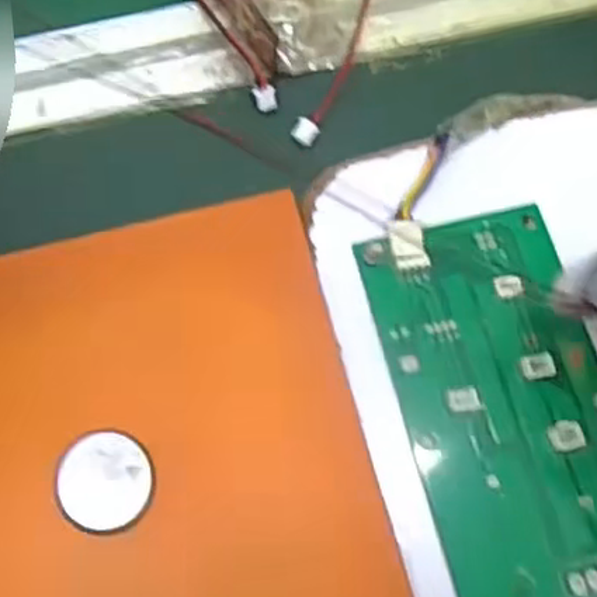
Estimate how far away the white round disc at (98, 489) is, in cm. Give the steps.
Edges: (104, 430), (104, 535)
Physical size ≈ 3.2 cm
Apparent size = 535 − 430 = 105 px
Focal length ≈ 880 px
Depth = focal length × physical size ÷ apparent size = 880 × 3.2 ÷ 105 = 26.8 cm
